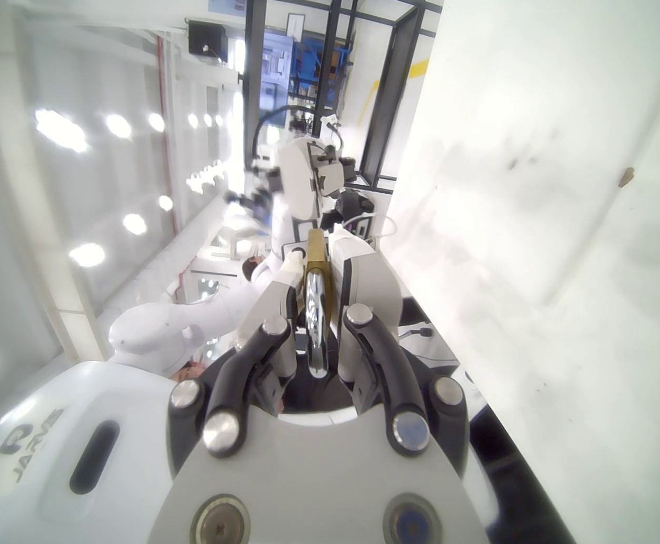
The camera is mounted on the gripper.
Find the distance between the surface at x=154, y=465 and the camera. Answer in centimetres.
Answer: 24.6
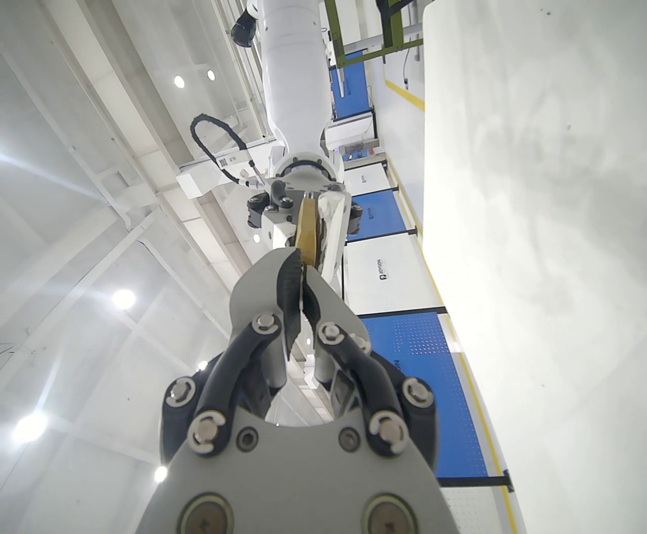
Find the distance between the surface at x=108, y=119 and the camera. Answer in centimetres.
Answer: 265.8
